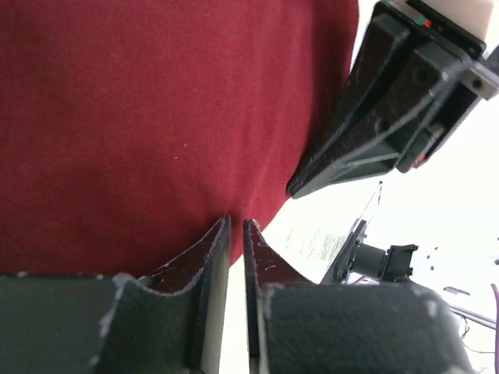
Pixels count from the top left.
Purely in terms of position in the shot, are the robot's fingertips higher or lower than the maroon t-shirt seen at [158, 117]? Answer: Lower
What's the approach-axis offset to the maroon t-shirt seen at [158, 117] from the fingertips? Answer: 14 mm
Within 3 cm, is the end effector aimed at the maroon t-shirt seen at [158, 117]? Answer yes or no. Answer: No
